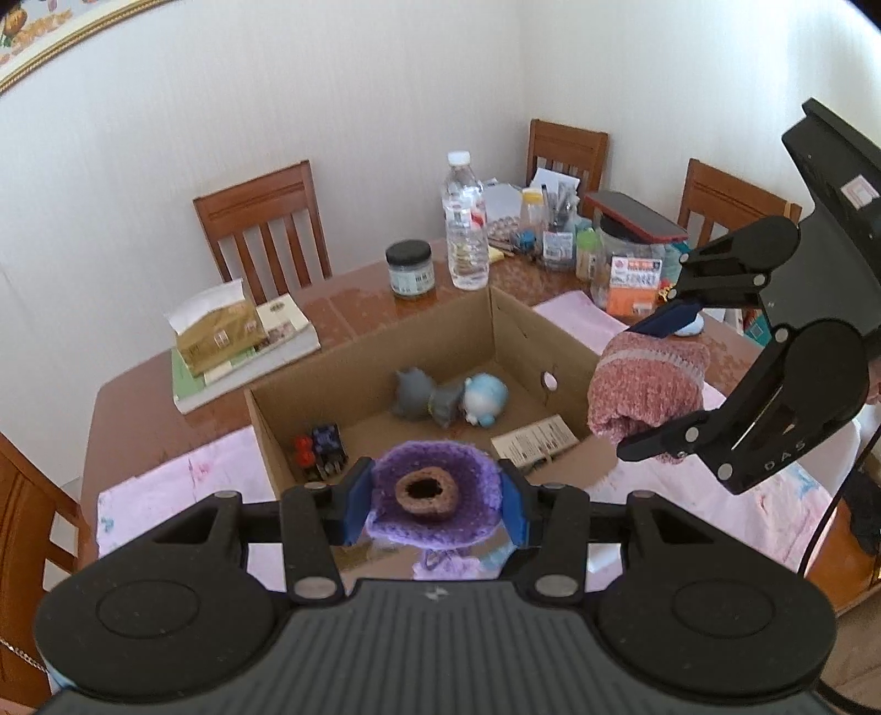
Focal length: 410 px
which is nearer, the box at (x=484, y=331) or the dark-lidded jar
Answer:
box
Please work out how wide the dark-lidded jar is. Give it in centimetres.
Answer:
6.8
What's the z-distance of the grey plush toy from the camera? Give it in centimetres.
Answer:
42.6
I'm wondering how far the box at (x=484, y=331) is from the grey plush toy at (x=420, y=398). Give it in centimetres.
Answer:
11.7
